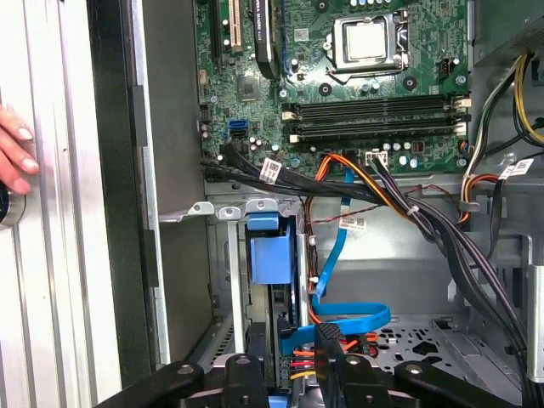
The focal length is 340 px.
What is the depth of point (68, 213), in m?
0.377
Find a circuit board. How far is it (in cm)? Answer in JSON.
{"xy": [235, 91], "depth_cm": 32.3}
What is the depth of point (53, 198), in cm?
37.8
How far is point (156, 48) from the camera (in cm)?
22.4
